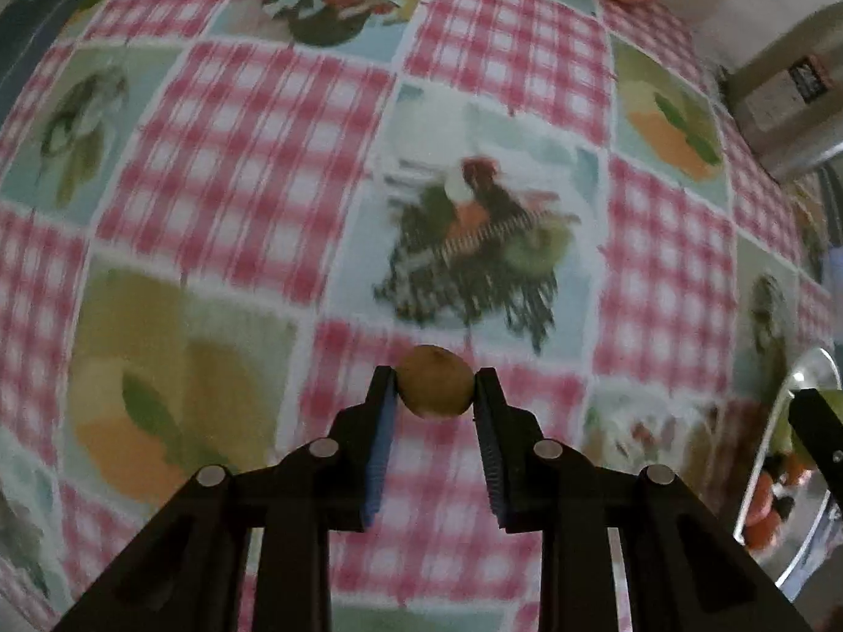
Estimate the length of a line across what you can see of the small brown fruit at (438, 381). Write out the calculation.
Physical span ≈ 2.3 cm
Edges: (397, 381), (474, 381)
Apparent span = 474 - 397 = 77 px
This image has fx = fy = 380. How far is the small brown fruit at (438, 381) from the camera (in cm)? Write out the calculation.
Distance = focal length × physical span / apparent span = 380 × 2.3 / 77 = 11.4 cm
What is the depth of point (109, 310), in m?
0.12
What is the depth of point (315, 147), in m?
0.16
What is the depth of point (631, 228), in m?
0.18
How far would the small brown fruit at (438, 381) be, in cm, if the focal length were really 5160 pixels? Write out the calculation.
Distance = focal length × physical span / apparent span = 5160 × 2.3 / 77 = 154.1 cm
